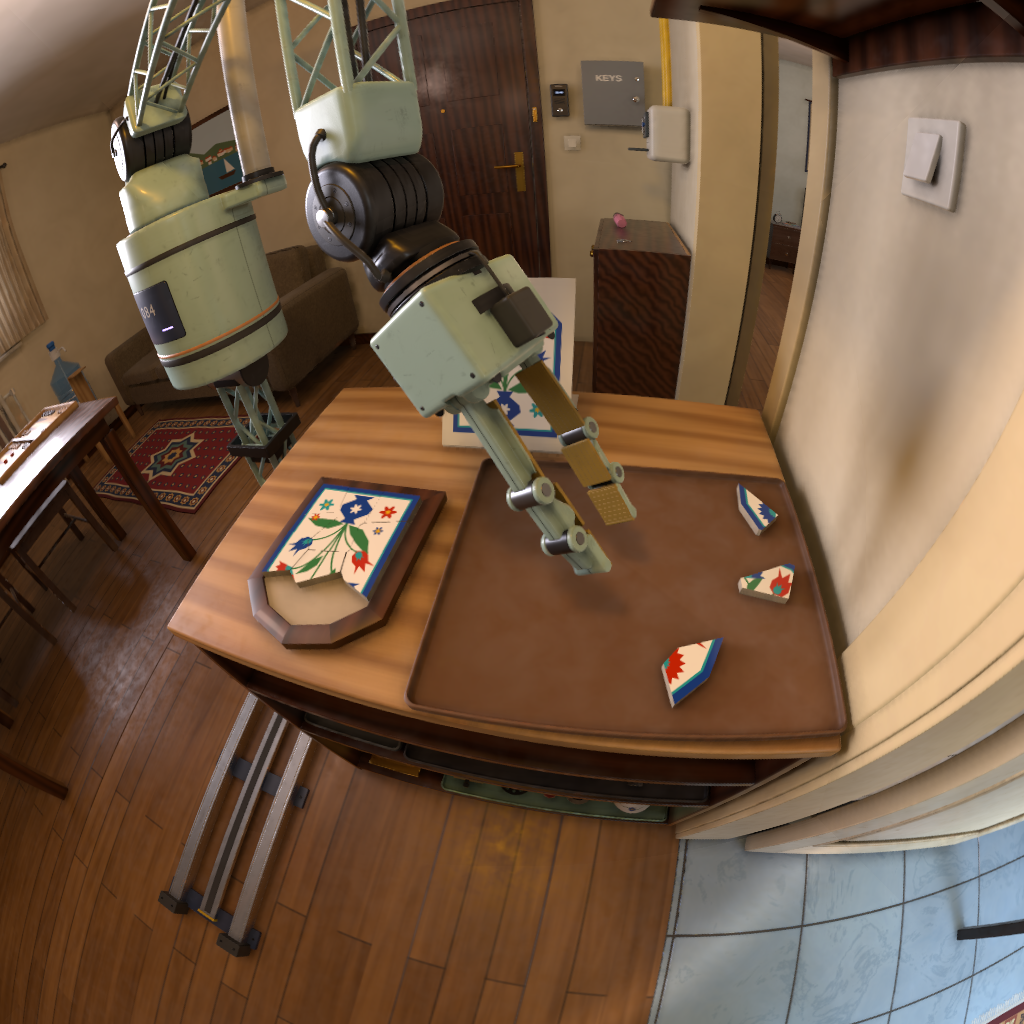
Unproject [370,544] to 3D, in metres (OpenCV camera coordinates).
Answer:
(-0.166, 0.038, 0.511)

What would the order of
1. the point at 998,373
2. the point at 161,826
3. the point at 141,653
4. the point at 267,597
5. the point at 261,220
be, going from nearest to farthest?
the point at 998,373 < the point at 267,597 < the point at 161,826 < the point at 141,653 < the point at 261,220

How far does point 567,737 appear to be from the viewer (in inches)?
14.33

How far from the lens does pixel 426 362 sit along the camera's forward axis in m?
0.299

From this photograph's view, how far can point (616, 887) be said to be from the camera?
74.9cm

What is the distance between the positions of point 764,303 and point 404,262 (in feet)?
12.945

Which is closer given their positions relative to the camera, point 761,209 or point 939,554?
point 939,554

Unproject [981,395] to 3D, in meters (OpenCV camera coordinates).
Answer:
(0.346, -0.086, 0.194)

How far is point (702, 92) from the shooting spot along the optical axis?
0.869 meters

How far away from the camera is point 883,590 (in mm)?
327

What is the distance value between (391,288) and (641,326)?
5.051 ft

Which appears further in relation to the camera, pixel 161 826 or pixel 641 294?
pixel 641 294

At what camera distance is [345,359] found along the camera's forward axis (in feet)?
8.963

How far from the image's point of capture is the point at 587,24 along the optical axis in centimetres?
123.7

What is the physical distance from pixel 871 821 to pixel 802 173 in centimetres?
582.8

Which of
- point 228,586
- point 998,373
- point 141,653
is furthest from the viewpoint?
point 141,653

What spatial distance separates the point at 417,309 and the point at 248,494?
6.322ft

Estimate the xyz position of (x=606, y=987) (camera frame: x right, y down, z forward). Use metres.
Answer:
(0.205, 1.030, 0.569)

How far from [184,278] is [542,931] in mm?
1483

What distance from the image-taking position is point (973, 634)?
7.24 inches

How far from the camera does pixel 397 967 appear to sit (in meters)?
0.621

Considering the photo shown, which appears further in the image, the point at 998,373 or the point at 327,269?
the point at 327,269

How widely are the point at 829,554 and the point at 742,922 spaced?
0.913m
